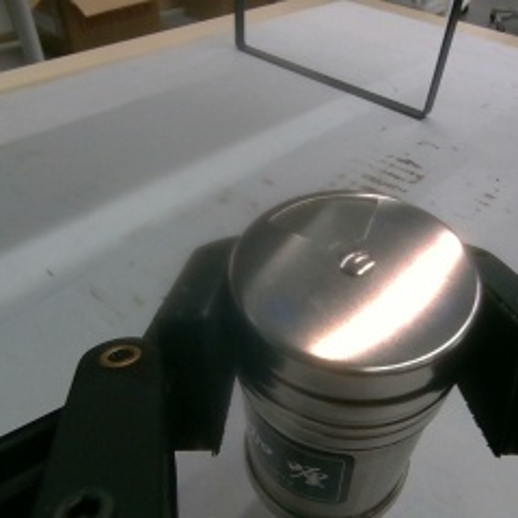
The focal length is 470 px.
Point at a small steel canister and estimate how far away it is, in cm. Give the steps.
Pixel: (352, 279)
Edges: (240, 353), (458, 353)
Size in the image = 458 − 240 = 218 px
Real size ≈ 2.9 cm
Depth = focal length × real size ÷ size in the image = 470 × 2.9 ÷ 218 = 6.3 cm
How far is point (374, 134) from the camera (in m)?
0.33
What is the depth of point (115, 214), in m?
0.24
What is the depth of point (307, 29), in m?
0.50
